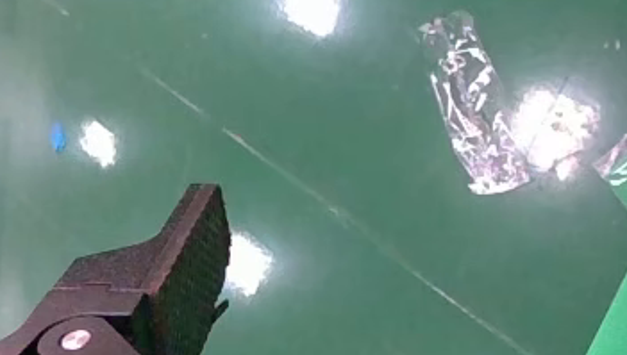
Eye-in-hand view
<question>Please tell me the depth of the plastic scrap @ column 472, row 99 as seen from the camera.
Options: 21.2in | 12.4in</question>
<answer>12.4in</answer>
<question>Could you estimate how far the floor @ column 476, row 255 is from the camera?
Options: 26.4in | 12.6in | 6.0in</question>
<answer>12.6in</answer>
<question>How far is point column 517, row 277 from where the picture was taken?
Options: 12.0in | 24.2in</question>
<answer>12.0in</answer>
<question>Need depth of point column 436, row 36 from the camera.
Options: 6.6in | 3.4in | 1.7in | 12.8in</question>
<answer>12.8in</answer>
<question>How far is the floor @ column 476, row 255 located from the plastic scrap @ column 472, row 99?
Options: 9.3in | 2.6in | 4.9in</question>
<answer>2.6in</answer>
